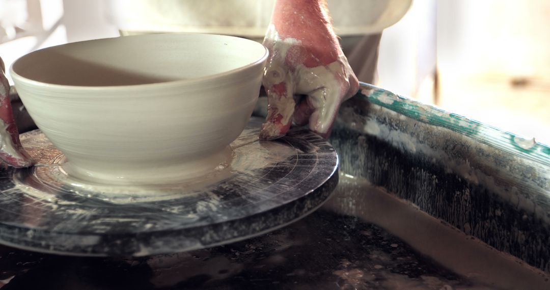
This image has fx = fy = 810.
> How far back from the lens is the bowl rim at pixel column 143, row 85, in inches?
30.4
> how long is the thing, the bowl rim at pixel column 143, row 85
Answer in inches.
9.8
